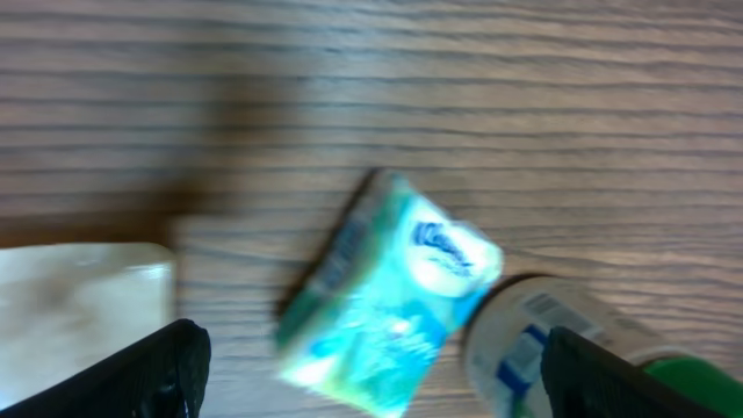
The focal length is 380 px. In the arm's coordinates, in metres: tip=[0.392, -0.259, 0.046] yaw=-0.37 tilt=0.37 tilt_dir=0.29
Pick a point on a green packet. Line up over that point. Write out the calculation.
Green packet: pixel (403, 278)
Going straight down, the gripper lands at: (349, 304)
Gap right in the picture ≈ 0.018 m
Gap up in the picture ≈ 0.007 m
Picture right, in the arm's axes = (cos(yaw), sin(yaw)) = (cos(-0.37), sin(-0.37)) = (0.932, -0.362)
Picture up, in the arm's axes = (-sin(yaw), cos(yaw)) = (0.362, 0.932)
Move = gap right × picture right + gap up × picture up = 0.018 × (0.932, -0.362) + 0.007 × (0.362, 0.932) = (0.019, 0.000) m
Goal = tip + move = (0.392, -0.259) + (0.019, 0.000) = (0.411, -0.259) m
Length of the move = √(0.019² + 0.000²) = 0.019 m
Already lined up (within 0.02 m)? 0.019 < 0.02, so yes
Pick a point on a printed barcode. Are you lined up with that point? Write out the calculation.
Printed barcode: pixel (546, 308)
Going straight down, the gripper lands at: (349, 304)
Gap right in the picture ≈ 0.084 m
Gap up in the picture ≈ -0.018 m
Picture right, in the arm's axes = (cos(yaw), sin(yaw)) = (cos(-0.37), sin(-0.37)) = (0.932, -0.362)
Picture up, in the arm's axes = (-sin(yaw), cos(yaw)) = (0.362, 0.932)
Move = gap right × picture right + gap up × picture up = 0.084 × (0.932, -0.362) + (-0.018) × (0.362, 0.932) = (0.072, -0.047) m
Goal = tip + move = (0.392, -0.259) + (0.072, -0.047) = (0.464, -0.306) m
Length of the move = √(0.072² + (-0.047)²) = 0.086 m
Lined up (within 0.02 m)? 0.086 ≥ 0.02, so no
